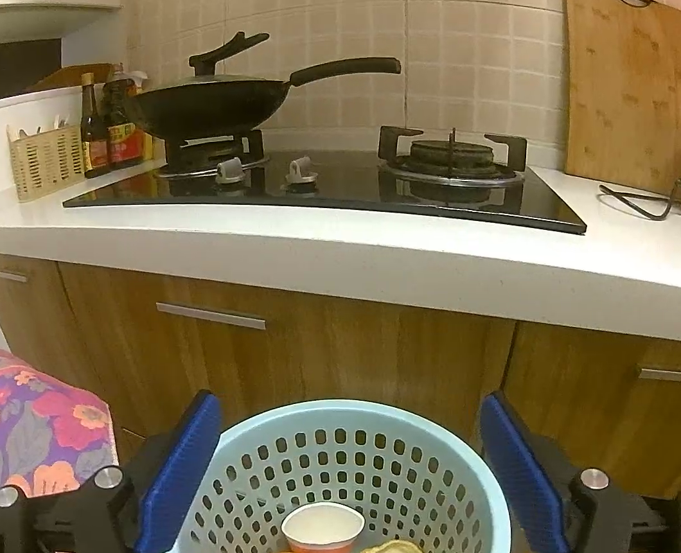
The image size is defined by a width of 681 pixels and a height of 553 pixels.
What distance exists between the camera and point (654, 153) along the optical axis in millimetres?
600

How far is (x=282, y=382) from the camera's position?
1.399 ft

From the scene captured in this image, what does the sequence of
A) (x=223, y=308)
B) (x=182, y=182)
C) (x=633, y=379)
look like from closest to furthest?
1. (x=633, y=379)
2. (x=223, y=308)
3. (x=182, y=182)

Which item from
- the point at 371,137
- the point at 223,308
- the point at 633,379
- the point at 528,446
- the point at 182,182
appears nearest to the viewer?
the point at 528,446

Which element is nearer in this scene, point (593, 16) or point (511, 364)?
point (511, 364)

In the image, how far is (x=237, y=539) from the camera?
1.105 ft

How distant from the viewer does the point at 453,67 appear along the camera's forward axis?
0.738 metres

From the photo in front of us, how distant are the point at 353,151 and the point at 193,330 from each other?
53.4cm

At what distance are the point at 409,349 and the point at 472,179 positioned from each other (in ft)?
0.834

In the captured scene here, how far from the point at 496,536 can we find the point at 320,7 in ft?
3.229

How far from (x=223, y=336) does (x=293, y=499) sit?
0.204 m

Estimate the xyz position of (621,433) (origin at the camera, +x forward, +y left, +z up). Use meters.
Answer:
(0.317, -0.298, -0.163)

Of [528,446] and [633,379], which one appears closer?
[528,446]

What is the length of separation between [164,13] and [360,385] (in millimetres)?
1103

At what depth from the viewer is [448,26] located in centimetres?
70.3

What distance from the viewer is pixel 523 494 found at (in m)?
0.076

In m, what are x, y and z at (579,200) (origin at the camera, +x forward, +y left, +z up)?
(0.474, -0.333, 0.111)

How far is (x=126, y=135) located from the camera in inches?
35.09

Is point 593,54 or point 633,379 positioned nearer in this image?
point 633,379

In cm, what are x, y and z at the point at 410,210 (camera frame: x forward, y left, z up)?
(37.8, -6.8, 6.4)

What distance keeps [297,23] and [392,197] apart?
658 mm

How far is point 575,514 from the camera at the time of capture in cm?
5.9

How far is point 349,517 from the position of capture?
1.304 ft
